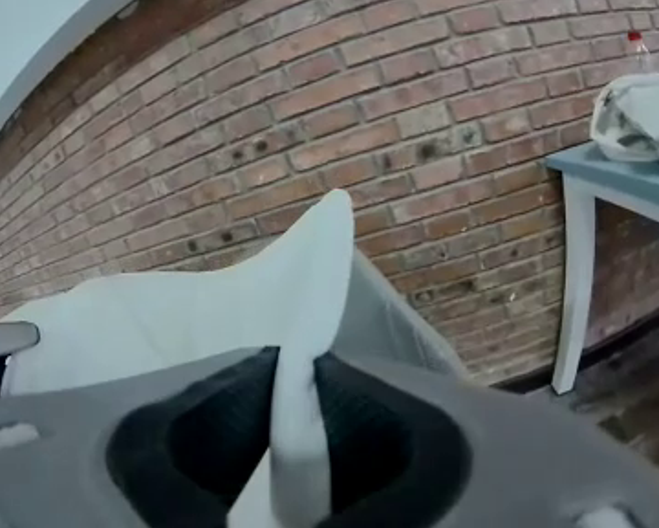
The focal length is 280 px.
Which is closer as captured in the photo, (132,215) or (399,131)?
(399,131)

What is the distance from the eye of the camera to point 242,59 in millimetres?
474

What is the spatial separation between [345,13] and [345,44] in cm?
7.0

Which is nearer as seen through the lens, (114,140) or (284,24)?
(284,24)

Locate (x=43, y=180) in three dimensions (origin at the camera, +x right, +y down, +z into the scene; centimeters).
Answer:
(-97.2, -24.6, 62.0)

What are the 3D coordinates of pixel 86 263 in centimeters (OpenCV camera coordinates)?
(-82.3, 2.9, 74.4)

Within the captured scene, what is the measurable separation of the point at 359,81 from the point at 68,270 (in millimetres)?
1145

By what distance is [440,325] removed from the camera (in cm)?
74.0

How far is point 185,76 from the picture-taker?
0.489m

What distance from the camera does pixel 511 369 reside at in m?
0.810

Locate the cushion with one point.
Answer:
[295, 439]

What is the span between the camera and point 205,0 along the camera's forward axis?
1.338ft

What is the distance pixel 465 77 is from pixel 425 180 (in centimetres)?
23.6

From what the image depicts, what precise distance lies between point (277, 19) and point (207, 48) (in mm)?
172

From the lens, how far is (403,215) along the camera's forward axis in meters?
0.613

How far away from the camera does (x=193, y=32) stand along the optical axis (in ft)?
1.449

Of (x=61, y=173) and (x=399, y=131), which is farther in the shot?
(x=61, y=173)

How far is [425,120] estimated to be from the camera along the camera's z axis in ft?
1.710
